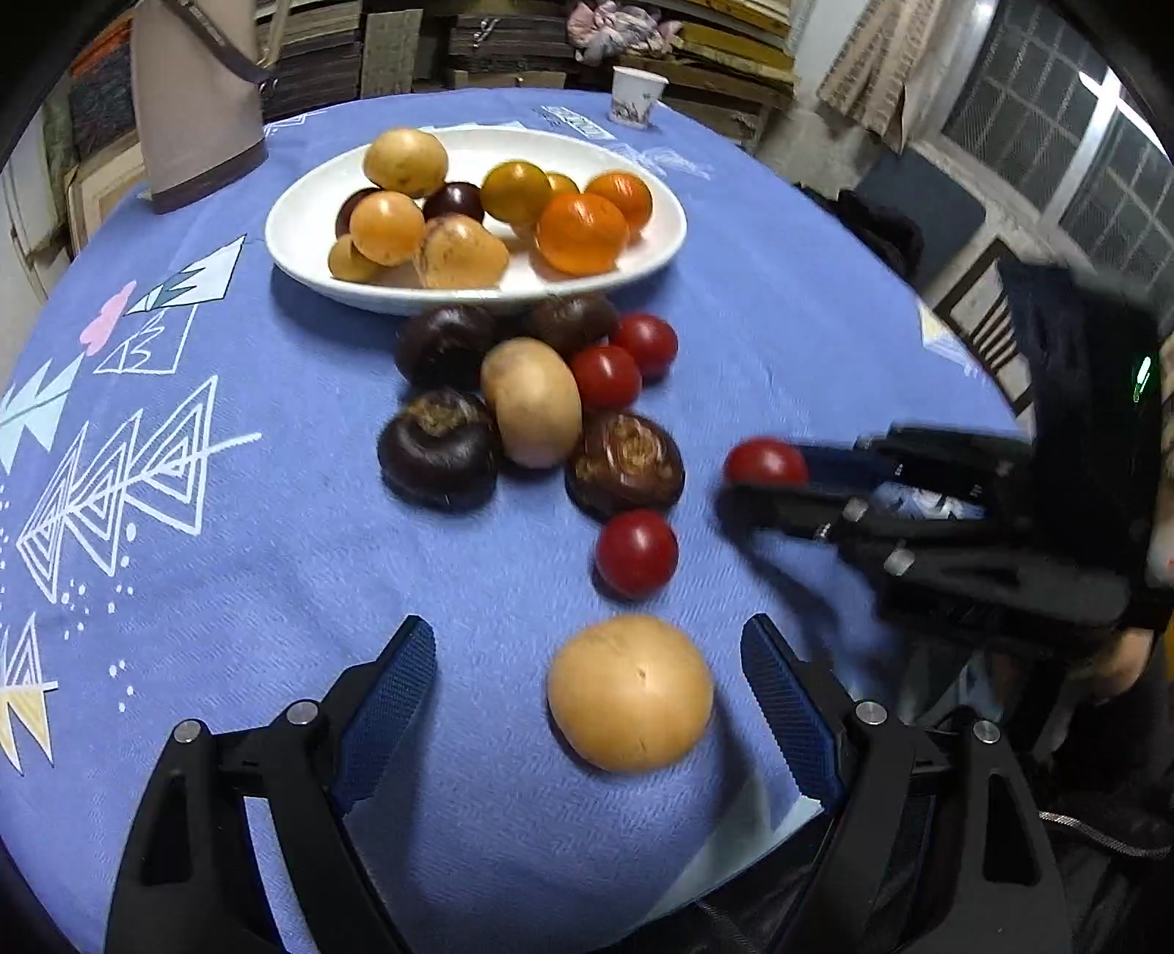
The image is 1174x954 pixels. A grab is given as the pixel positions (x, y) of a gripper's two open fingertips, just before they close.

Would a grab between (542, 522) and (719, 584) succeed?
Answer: Yes

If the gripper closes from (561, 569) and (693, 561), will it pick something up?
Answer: Yes

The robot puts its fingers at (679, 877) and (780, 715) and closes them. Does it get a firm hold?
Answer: No

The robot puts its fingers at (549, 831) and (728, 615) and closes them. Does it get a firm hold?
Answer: Yes

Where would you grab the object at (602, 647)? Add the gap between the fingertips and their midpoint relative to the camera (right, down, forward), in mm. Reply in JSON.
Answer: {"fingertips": [[594, 596], [649, 801]], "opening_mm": 67, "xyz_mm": [10, 59, 125]}

